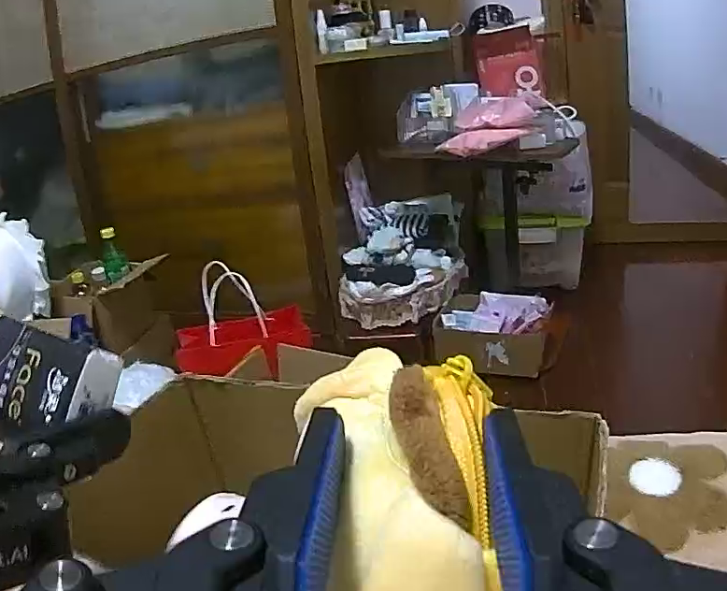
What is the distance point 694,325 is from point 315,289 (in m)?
0.99

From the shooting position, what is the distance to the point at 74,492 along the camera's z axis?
0.25 metres

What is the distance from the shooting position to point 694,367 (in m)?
1.18

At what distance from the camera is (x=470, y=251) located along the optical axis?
151.3 centimetres

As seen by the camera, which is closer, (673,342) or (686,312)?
(673,342)

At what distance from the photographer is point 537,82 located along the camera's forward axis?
149.0 centimetres

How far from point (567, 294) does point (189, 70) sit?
1198mm

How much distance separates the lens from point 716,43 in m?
1.47

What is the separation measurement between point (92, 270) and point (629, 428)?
122.3 centimetres

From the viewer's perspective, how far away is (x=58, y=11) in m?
1.25

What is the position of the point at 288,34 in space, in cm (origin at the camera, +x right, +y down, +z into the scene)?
(-17.3, -56.8, 116.9)

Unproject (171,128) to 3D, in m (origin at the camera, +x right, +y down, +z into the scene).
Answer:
(-0.513, -0.434, 1.426)

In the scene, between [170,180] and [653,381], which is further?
[170,180]

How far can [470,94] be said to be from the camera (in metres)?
1.18

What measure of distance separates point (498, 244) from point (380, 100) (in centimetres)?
47.5

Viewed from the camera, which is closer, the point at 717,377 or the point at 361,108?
the point at 717,377

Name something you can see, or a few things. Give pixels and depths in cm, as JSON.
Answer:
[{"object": "yellow plush dog", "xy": [406, 555], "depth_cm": 9.3}]

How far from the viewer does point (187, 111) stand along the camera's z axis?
140.3cm
